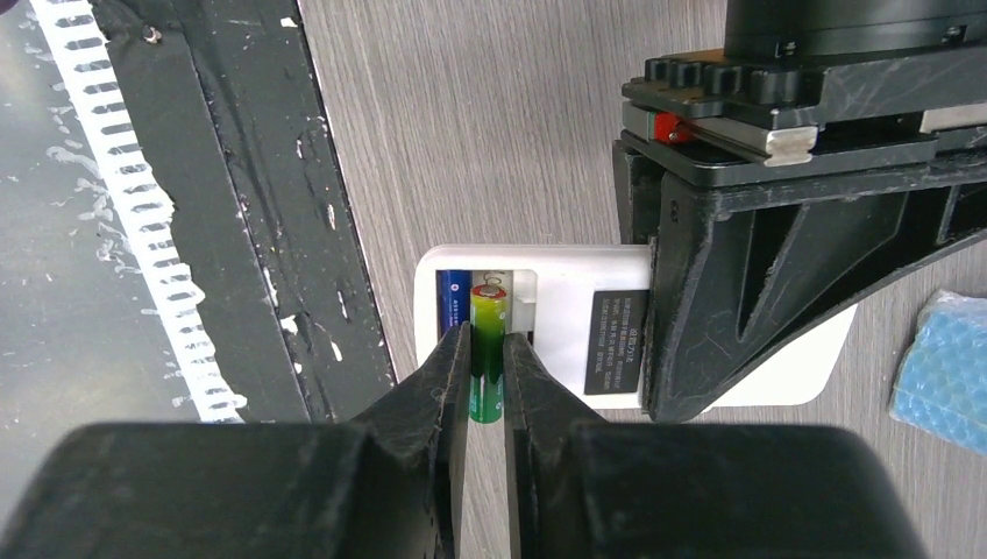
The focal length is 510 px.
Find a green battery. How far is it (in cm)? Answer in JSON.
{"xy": [488, 297], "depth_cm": 13.6}
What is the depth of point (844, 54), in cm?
10.1
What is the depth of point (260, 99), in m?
0.282
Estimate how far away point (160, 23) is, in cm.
26.4
